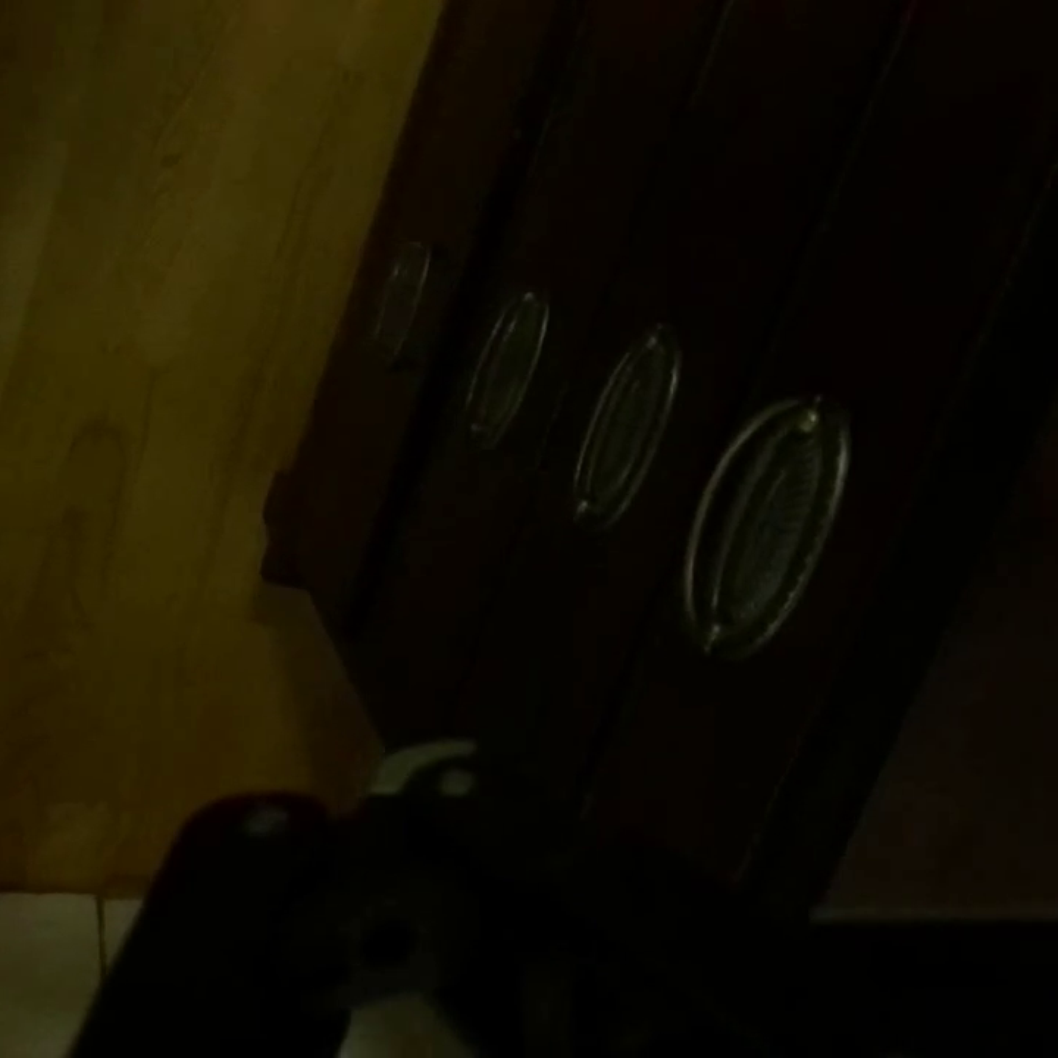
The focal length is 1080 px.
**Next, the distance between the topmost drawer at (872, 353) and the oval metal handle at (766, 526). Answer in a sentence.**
I'd say 7.3 cm.

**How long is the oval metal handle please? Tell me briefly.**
Somewhere around 10.5 cm.

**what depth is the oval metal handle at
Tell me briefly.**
39.6 cm.

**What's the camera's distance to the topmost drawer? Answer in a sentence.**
Its depth is about 37.2 cm.

